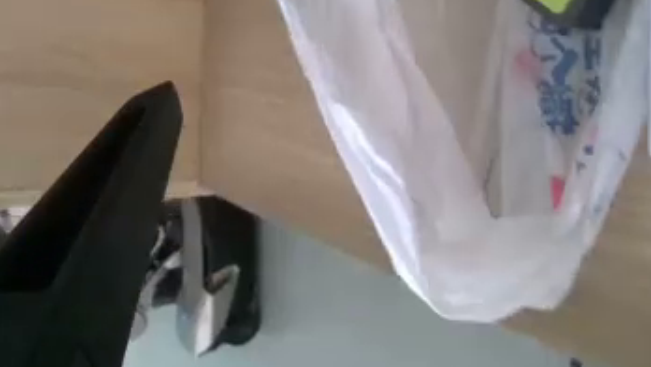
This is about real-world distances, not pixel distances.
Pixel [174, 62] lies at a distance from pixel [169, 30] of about 1.5 in.
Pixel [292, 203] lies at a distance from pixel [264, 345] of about 61.6 in.
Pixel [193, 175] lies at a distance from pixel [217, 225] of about 47.4 in.
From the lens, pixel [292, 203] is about 24.4 in away.
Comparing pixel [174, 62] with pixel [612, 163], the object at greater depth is pixel [174, 62].
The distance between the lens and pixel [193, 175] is 31.2 in.
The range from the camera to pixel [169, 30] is 28.5 in.
